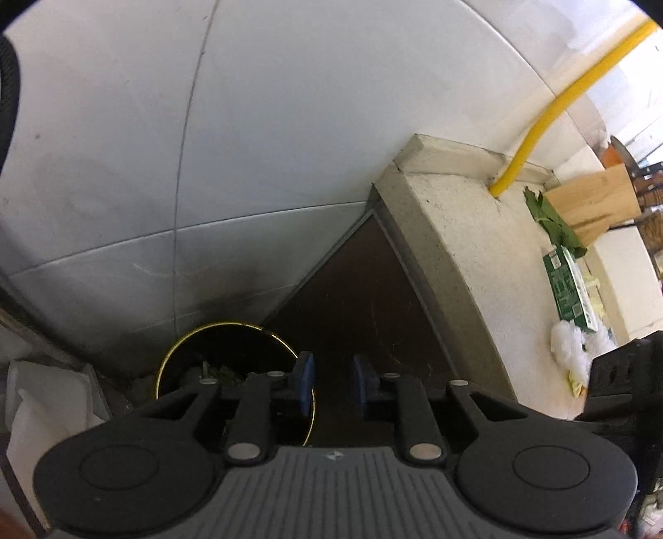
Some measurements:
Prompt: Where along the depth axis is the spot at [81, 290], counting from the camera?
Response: The spot at [81, 290] is at a depth of 223 millimeters.

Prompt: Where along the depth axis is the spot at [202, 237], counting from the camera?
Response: The spot at [202, 237] is at a depth of 262 millimeters.

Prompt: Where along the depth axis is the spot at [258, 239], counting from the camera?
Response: The spot at [258, 239] is at a depth of 318 millimeters.

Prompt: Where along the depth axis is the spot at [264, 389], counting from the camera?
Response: The spot at [264, 389] is at a depth of 88 millimeters.

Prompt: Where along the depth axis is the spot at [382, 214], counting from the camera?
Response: The spot at [382, 214] is at a depth of 347 millimeters.

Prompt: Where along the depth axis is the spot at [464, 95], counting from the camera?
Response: The spot at [464, 95] is at a depth of 216 millimeters.

